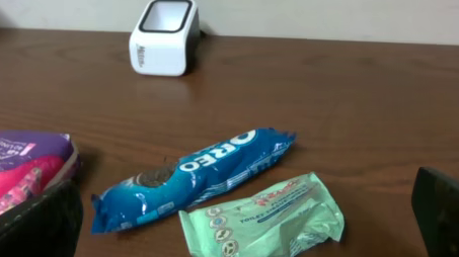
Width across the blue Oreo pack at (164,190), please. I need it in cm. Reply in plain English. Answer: The real width of the blue Oreo pack at (164,190) is roughly 4.2 cm.
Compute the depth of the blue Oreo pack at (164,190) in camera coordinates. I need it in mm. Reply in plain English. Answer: Seen from the camera, the blue Oreo pack at (164,190) lies at a depth of 273 mm.
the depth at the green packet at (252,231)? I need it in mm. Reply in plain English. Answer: The green packet at (252,231) sits 235 mm from the camera.
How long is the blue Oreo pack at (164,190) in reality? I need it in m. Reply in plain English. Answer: The physical length of the blue Oreo pack at (164,190) comes to roughly 0.187 m.
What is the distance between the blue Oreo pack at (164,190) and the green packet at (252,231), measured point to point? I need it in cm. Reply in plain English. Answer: The 3D distance between the blue Oreo pack at (164,190) and the green packet at (252,231) comes to 8.3 cm.
